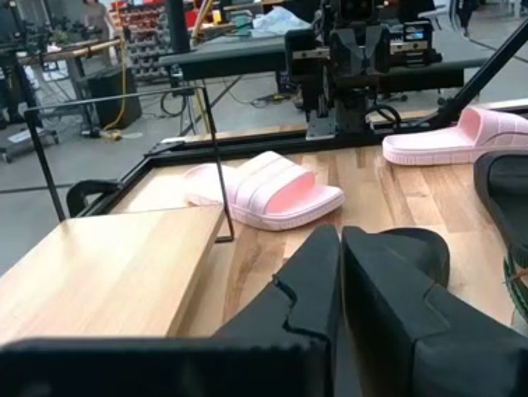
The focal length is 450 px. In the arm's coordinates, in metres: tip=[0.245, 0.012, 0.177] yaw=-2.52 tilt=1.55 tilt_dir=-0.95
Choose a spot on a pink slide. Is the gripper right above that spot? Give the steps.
Pink slide: pixel (280, 200)
Spot straight below the gripper: below the image
Offset right in the image ≈ -0.055 m
Offset up in the image ≈ 0.383 m
Image right, in the arm's axes = (cos(yaw), sin(yaw)) = (cos(-2.52), sin(-2.52)) = (-0.813, -0.582)
Image up, in the arm's axes = (-sin(yaw), cos(yaw)) = (0.582, -0.813)
Move = offset right × image right + offset up × image up = -0.055 × (-0.813, -0.582) + 0.383 × (0.582, -0.813) = (0.268, -0.279) m
New position = tip + move = (0.245, 0.012) + (0.268, -0.279) = (0.513, -0.267) m
Distance to move = √(0.268² + (-0.279)²) = 0.387 m
Lined up (within 0.02 m)? 0.387 ≥ 0.02, so no
